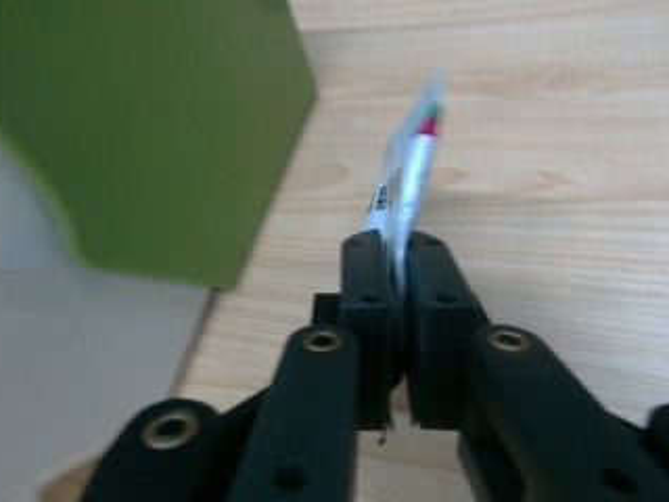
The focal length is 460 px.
Query: Compute the depth of the matt green box lid at (111, 116) in camera coordinates.
a: 11.7 centimeters b: 16.8 centimeters
Result: a
Query: Tell me which of the point at (99, 134) and the point at (515, 130) is more distant from the lens.
a: the point at (515, 130) b: the point at (99, 134)
Result: a
Query: How far back from the lens is the point at (498, 53)?
a: 154.7 centimeters b: 22.0 centimeters c: 42.2 centimeters d: 80.8 centimeters
Result: b
Query: how far between the point at (498, 53) and the matt green box lid at (111, 116)
a: 11.7 centimeters b: 28.7 centimeters c: 7.5 centimeters d: 18.3 centimeters
Result: d
Query: Okay, the point at (640, 59) versus the point at (450, 21): which one's closer to the camera?
a: the point at (640, 59) b: the point at (450, 21)
Result: a
Query: How far back is the point at (391, 51) relative to the point at (3, 423), as seen by the camera?
a: 26.6 centimeters b: 50.9 centimeters c: 13.9 centimeters
Result: c
